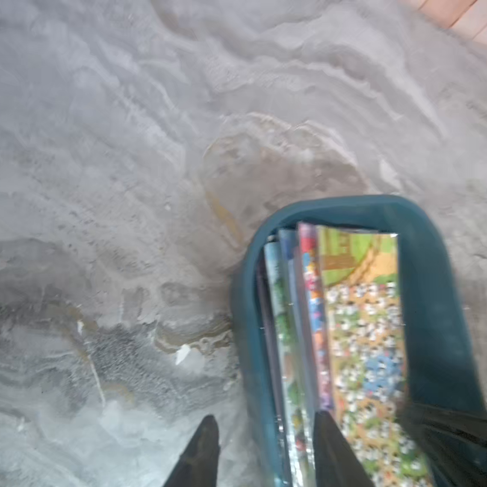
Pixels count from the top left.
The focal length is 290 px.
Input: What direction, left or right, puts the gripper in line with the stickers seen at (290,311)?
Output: right
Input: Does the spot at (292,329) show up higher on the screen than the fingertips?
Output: yes
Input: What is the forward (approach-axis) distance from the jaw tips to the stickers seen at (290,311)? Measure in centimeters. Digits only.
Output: 8
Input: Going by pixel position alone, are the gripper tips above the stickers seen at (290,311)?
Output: no
